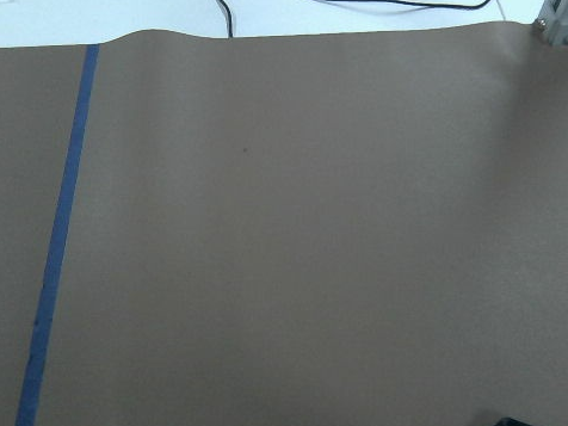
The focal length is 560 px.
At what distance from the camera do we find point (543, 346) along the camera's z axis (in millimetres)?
316

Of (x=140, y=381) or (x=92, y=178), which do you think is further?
(x=92, y=178)

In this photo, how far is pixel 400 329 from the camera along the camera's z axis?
0.33m

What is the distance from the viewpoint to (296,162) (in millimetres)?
393

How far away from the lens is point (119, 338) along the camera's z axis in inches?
13.00

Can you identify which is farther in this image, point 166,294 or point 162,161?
point 162,161

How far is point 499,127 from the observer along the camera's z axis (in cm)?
40.3

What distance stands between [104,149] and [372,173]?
191 mm

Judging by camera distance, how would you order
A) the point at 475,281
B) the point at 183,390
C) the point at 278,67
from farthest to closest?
the point at 278,67 → the point at 475,281 → the point at 183,390

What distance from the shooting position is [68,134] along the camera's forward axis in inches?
16.29

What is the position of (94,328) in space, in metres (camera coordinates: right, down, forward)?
(-0.111, 0.069, 0.334)

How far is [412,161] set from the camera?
39.0 cm

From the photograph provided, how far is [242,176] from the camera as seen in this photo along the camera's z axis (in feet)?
1.27

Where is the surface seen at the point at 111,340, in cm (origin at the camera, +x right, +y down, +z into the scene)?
(-10.0, 7.5, 33.0)

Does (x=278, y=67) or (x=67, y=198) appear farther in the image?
(x=278, y=67)

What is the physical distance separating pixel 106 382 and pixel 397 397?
6.44 inches

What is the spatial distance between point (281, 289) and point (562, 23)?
0.989ft

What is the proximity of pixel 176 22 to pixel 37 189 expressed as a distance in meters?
0.32

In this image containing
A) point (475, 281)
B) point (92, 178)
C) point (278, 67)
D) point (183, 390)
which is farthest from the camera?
point (278, 67)

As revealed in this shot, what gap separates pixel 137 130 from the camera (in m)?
0.41

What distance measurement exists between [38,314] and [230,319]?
0.12m

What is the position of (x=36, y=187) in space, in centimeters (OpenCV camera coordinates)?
(-16.8, -1.7, 38.9)

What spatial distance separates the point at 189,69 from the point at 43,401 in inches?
10.22
